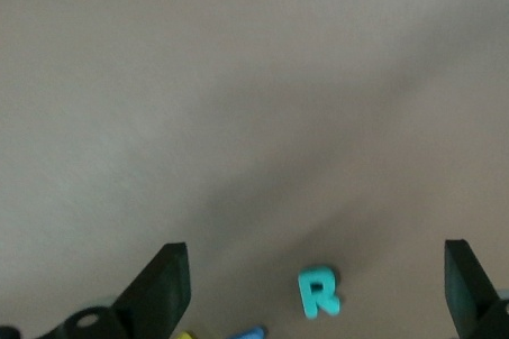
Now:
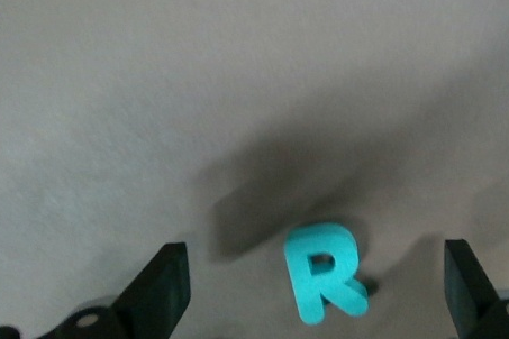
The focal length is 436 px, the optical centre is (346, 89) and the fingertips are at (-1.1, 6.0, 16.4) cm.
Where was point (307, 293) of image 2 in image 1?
[309, 302]
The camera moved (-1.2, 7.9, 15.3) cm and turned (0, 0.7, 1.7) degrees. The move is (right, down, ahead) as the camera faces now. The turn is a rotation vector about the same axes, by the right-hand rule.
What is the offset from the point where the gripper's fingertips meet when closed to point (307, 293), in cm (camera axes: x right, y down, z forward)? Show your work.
Same point in image 1: (309, 302)
Lens distortion: small
With the camera's turn undone = (309, 302) rotated by (0, -0.7, -1.7) degrees = (310, 303)
Disparity in y = 303 − 293 = 10 px
Pixels from centre = 303 − 89 = 214 px
Depth = (focal length × move down − pixels from centre × move ahead) ÷ disparity = (436 × 7.9 − 214 × 15.3) ÷ 10 = (3444.4 − 3274.2) ÷ 10 = 170.2 ÷ 10 = 17.0 cm
Right of the camera = (x − centre x) × depth ÷ focal length = (307 − 346) × 17.0 ÷ 436 = -1.5 cm
Down from the camera = (y − centre y) × depth ÷ focal length = (293 − 89) × 17.0 ÷ 436 = 8.0 cm
From the fingertips = (right, down, depth) − fingertips = (-1.5, 8.0, 17.0) − (-1.1, 6.0, 16.4) = (-0.4, 2.0, 0.6) cm
Would closing now pinch that exact spot? no
